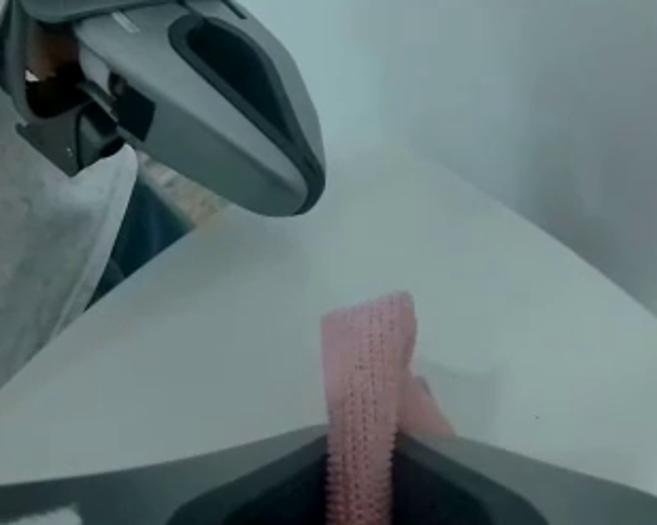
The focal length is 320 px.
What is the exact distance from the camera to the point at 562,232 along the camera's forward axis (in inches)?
12.88

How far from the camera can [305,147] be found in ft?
0.40

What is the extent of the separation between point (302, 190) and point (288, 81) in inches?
2.26

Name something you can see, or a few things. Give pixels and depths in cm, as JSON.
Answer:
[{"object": "cloth", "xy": [364, 436], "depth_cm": 7.9}]

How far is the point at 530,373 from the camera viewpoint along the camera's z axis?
144mm

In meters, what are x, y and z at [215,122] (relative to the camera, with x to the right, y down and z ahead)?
(-0.038, -0.046, 0.101)

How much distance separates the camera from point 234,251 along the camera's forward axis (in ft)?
0.66

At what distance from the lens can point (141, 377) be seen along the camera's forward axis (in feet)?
0.52

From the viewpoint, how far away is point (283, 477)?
0.07 m

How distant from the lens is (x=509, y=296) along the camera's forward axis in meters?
0.17

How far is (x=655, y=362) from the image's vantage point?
0.445 feet

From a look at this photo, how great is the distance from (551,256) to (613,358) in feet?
0.26

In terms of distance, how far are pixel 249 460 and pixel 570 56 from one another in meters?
0.36

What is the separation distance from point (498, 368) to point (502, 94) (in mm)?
288

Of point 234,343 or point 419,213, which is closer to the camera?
point 234,343

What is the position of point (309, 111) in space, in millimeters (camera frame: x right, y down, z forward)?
(-10, -67, 136)

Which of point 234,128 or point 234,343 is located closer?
point 234,128

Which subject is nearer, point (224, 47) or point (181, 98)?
point (181, 98)
